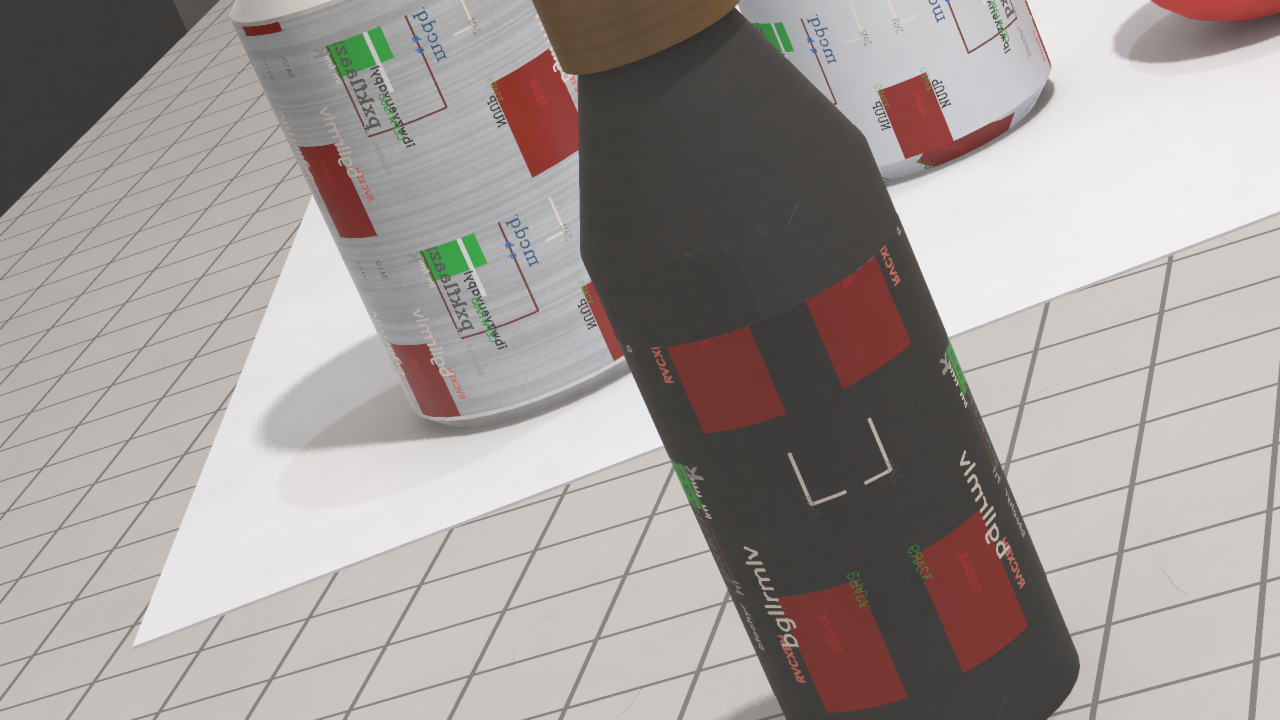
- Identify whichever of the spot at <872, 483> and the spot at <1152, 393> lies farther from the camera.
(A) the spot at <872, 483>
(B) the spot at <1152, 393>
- B
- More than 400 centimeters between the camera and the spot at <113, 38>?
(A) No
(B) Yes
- A
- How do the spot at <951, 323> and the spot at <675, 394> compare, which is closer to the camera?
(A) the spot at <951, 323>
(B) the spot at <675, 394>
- B
